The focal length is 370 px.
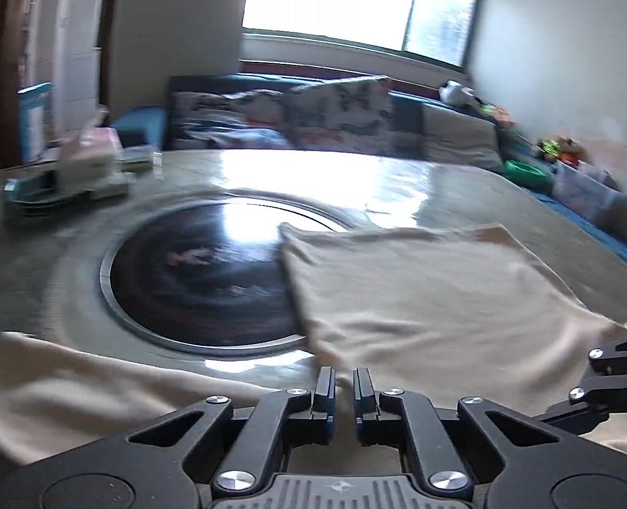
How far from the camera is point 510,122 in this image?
2373 millimetres

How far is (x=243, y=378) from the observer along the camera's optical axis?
20.0 cm

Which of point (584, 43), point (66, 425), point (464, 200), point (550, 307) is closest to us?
point (66, 425)

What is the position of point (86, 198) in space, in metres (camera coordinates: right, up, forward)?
(-0.268, 0.071, 0.365)

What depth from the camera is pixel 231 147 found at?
164.3 centimetres

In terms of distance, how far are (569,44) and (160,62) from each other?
2690mm

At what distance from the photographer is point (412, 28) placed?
2659 millimetres

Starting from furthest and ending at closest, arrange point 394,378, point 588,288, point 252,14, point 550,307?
1. point 252,14
2. point 588,288
3. point 550,307
4. point 394,378

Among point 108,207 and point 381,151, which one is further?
point 381,151

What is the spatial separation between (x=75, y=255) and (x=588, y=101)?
106.84 inches

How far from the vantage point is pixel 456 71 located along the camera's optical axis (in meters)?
2.858

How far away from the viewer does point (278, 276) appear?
29.8 cm

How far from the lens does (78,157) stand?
0.380 meters

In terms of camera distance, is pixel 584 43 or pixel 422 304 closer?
pixel 422 304

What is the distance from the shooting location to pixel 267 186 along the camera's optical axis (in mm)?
462

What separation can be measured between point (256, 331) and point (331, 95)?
1950mm

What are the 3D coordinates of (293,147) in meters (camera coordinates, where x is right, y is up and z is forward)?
(-0.113, 0.590, 1.946)

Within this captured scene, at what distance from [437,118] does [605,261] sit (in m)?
1.975

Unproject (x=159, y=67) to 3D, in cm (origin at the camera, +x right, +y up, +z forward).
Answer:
(-89.8, 108.9, 177.2)

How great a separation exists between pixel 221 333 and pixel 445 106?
2.474 m

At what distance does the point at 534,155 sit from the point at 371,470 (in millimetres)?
2601

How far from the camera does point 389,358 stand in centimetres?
21.8

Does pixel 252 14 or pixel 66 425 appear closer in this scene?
pixel 66 425
